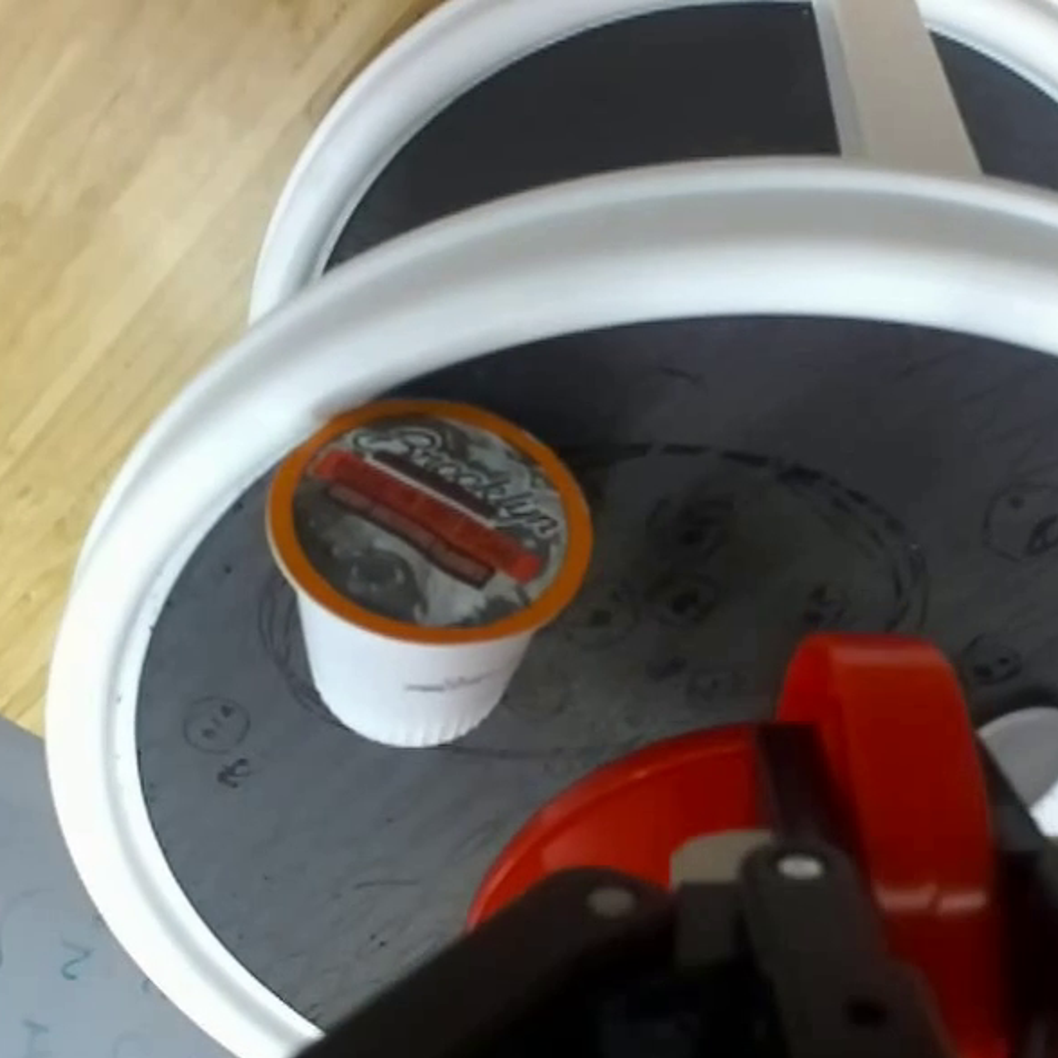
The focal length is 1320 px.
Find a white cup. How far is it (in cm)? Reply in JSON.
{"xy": [428, 519], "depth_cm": 20.1}
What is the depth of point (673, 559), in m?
0.238
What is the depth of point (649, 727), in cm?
26.9
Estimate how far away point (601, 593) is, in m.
0.245
